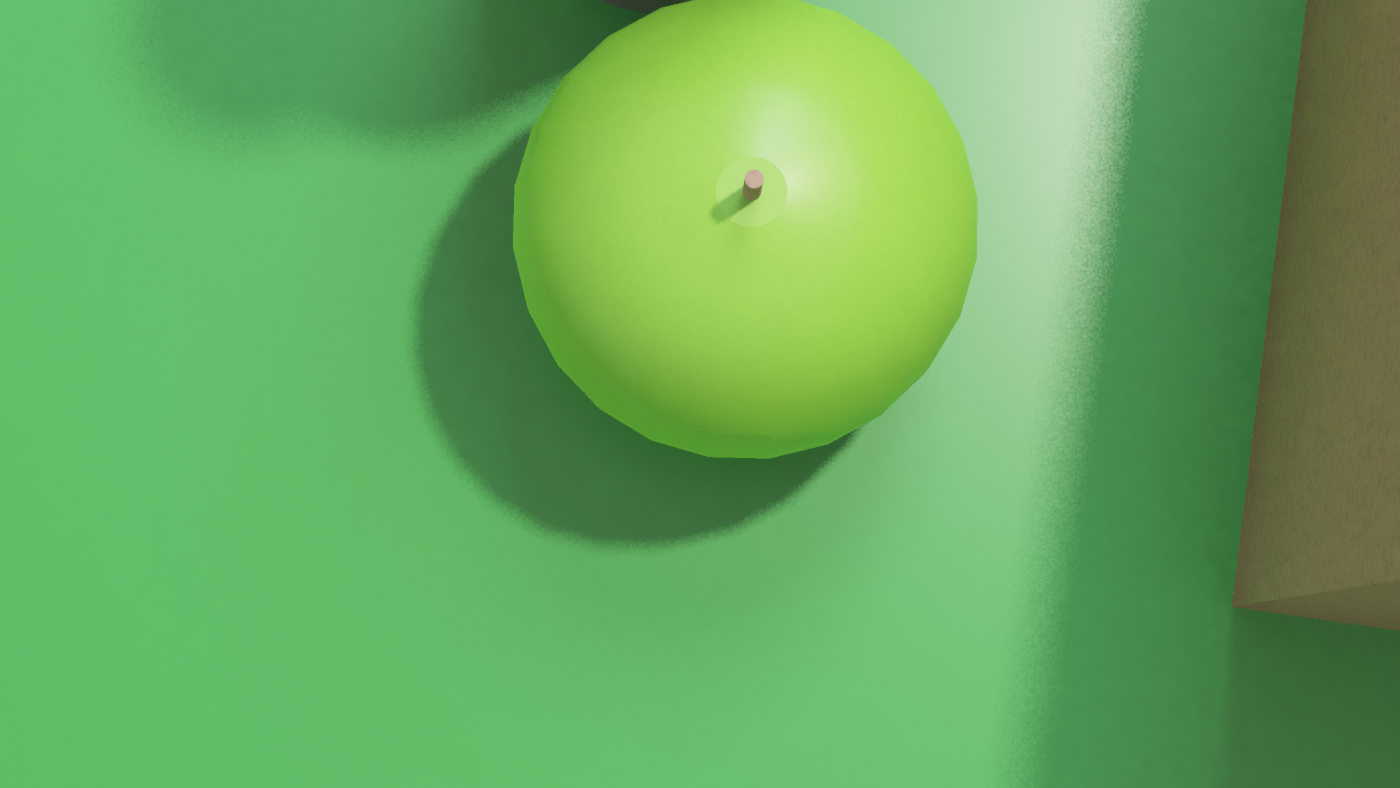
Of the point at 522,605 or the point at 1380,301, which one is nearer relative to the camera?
the point at 1380,301

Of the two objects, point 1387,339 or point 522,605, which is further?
point 522,605

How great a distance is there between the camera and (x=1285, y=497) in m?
0.436

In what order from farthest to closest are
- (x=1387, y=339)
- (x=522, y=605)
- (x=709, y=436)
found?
(x=522, y=605) → (x=709, y=436) → (x=1387, y=339)

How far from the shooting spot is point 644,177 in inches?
16.20

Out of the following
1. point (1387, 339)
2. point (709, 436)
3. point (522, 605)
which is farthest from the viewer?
point (522, 605)

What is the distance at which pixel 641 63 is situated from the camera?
0.419 metres

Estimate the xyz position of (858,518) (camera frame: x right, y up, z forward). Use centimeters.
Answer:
(2.4, -1.9, 46.6)

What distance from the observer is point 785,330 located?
0.412 m

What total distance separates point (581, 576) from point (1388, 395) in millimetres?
136

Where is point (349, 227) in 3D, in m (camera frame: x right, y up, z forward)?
(-0.053, 0.025, 0.470)

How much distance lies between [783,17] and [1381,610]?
0.116m

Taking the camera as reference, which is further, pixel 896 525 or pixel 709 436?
pixel 896 525

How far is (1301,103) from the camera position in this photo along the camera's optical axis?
0.468m

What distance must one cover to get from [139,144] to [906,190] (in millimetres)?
126

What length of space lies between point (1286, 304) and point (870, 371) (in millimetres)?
74

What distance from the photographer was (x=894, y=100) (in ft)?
1.377

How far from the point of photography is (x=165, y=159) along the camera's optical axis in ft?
1.542

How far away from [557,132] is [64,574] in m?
0.107

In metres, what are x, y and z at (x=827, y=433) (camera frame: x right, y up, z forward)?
(0.018, -0.005, 0.430)

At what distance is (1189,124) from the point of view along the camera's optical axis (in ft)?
1.552

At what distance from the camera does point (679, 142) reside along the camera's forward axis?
41.1 cm
